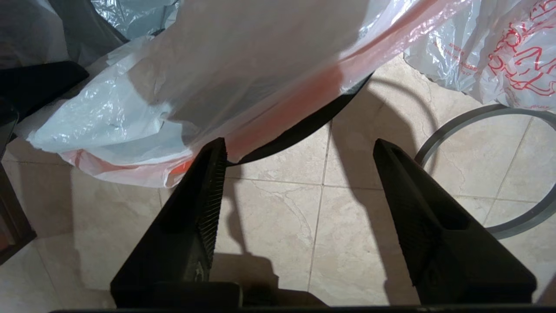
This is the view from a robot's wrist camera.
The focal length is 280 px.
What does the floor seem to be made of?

Beige tiles

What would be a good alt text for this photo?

Black gripper jaws point toward crinkly plastic bags above a beige tiled floor.

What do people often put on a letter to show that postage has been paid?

A stamp

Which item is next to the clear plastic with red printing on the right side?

A grey curved band

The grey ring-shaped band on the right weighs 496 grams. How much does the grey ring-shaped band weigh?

496 grams

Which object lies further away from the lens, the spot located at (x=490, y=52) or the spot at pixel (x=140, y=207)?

spot at pixel (x=140, y=207)

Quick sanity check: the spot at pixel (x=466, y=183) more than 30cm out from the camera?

Yep

